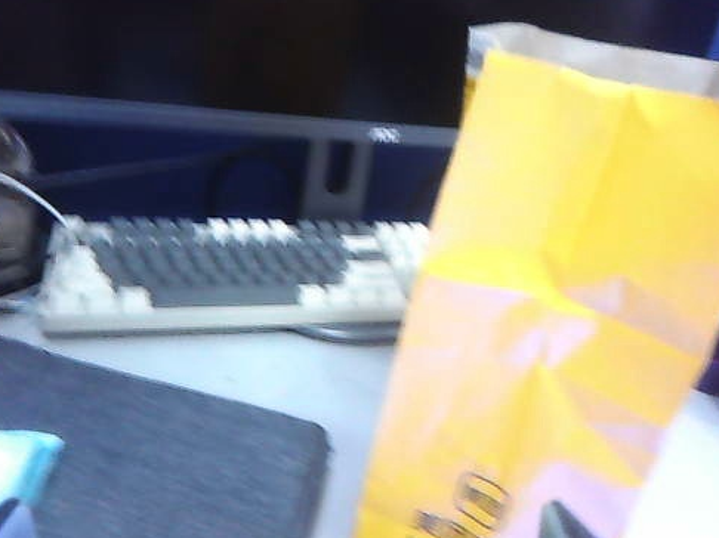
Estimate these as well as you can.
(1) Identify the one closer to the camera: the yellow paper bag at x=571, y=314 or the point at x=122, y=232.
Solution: The yellow paper bag at x=571, y=314
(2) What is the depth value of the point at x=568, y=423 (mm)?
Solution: Around 240 mm
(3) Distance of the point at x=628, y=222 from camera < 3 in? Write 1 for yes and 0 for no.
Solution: 0
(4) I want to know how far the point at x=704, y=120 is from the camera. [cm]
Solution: Around 20 cm
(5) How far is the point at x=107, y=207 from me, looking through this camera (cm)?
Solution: Around 64 cm
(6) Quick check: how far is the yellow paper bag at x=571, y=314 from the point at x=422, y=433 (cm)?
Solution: Around 7 cm
